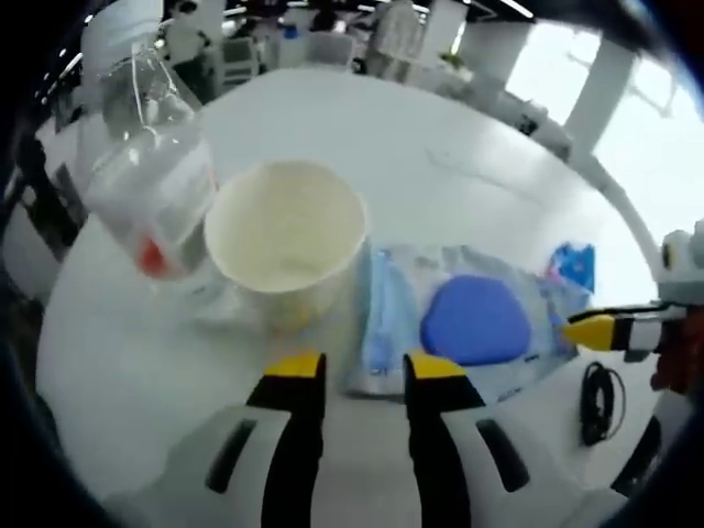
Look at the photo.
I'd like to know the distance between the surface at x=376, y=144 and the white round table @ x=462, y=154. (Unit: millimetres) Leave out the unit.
170
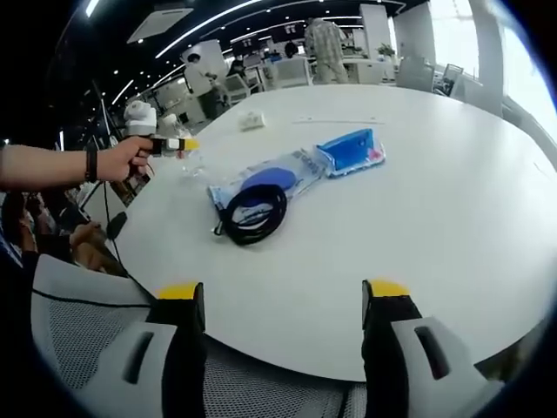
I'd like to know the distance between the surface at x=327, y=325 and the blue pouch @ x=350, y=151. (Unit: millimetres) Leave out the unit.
298
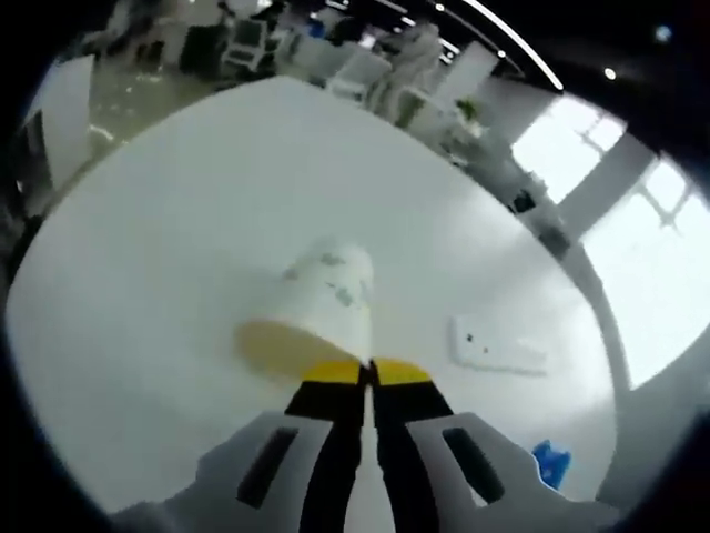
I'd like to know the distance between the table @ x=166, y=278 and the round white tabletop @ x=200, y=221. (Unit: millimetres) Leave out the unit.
57
